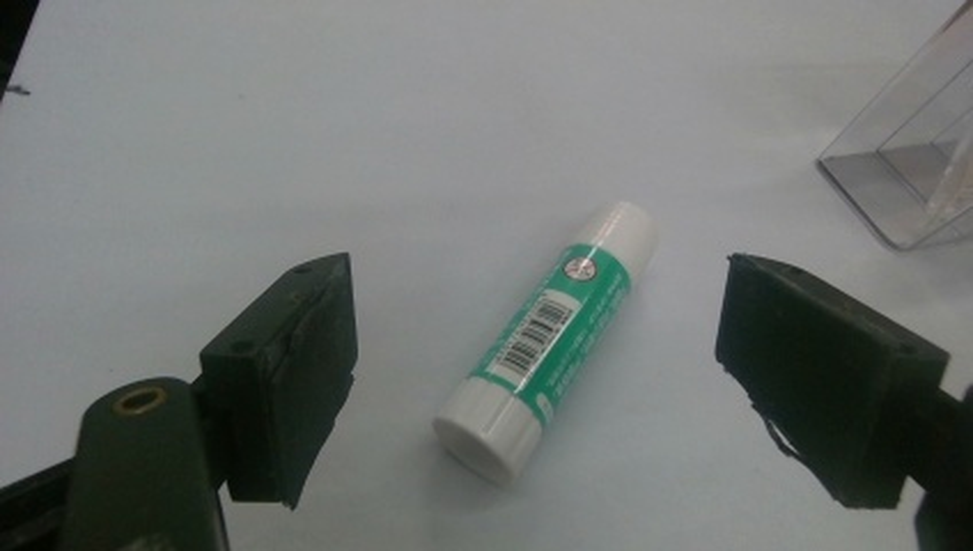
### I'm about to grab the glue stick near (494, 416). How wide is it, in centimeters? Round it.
Probably around 2 centimeters.

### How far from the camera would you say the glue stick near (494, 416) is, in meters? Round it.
The glue stick near (494, 416) sits about 0.12 meters away.

